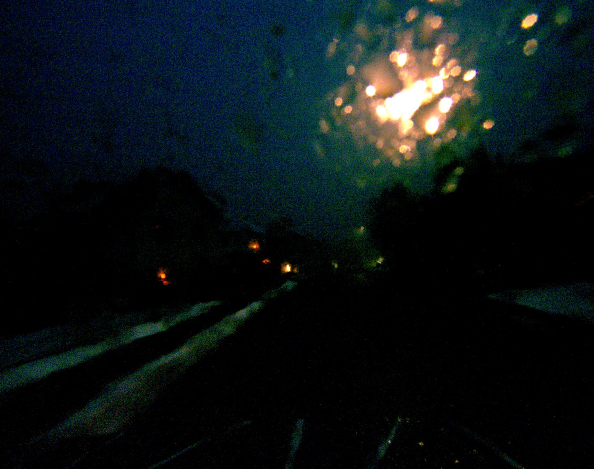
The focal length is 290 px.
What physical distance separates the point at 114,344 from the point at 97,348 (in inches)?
12.2

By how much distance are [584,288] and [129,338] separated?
1384cm

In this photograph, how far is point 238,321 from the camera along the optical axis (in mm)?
8617

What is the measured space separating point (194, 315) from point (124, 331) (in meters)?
2.69

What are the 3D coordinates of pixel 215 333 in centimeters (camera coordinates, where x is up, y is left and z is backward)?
(-246, 206, -715)

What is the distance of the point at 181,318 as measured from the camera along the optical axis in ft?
29.5

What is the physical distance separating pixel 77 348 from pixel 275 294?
10.8m

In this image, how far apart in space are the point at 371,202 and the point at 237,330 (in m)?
41.1

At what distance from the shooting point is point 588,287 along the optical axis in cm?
961

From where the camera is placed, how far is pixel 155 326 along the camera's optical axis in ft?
25.3

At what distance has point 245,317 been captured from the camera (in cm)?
937

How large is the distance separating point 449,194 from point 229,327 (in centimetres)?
2837

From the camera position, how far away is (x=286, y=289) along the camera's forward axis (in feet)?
61.4

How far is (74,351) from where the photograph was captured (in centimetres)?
557

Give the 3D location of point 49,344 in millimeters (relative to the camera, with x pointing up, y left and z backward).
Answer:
(-2751, 6204, -7162)

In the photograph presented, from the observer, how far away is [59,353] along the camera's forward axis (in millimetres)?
5544

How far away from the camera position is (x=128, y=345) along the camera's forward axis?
20.3 ft

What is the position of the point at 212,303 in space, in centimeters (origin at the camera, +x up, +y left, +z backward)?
(-295, 362, -1234)
